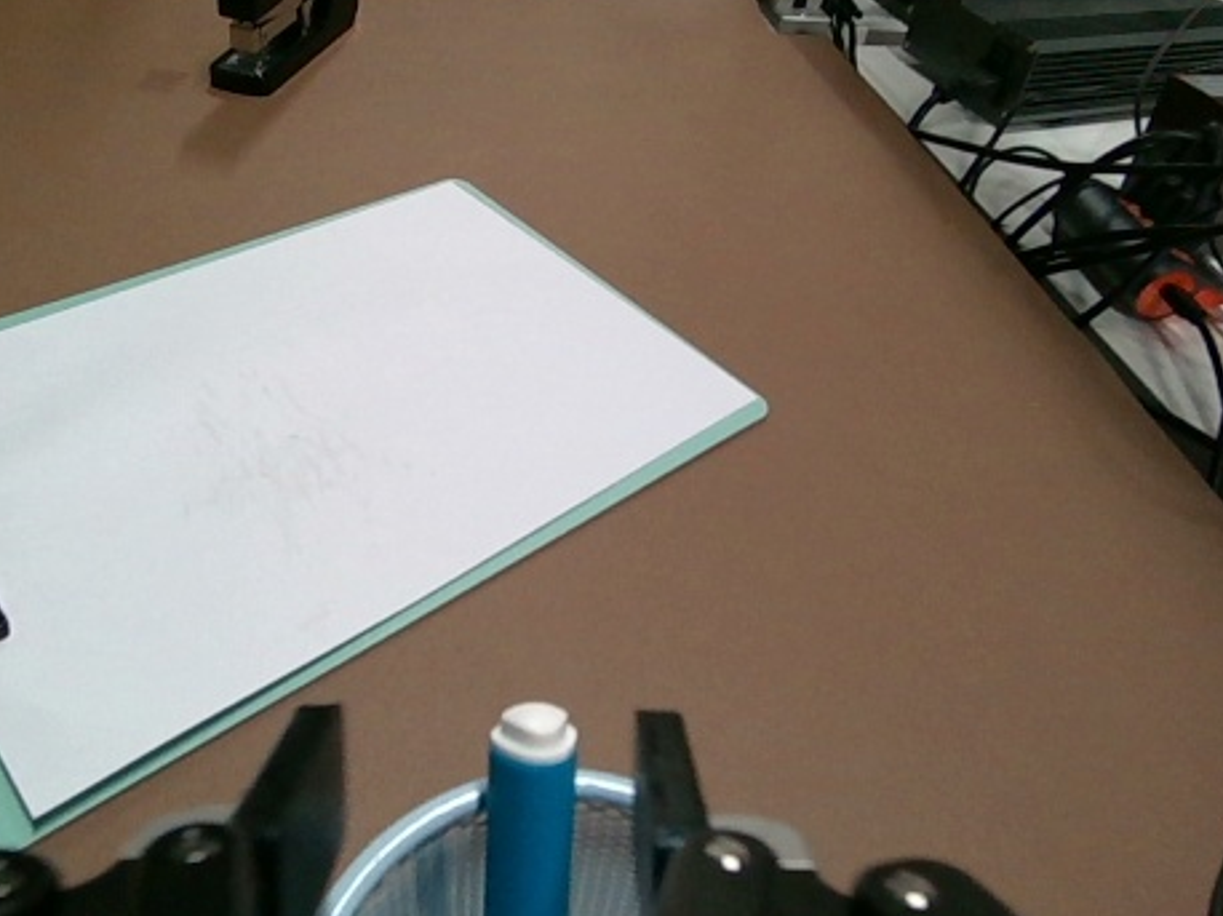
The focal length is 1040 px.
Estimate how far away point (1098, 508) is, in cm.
40.7
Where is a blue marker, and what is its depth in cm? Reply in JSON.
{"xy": [535, 741], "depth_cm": 17.3}
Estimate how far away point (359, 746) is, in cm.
29.6
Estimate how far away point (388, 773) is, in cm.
29.0
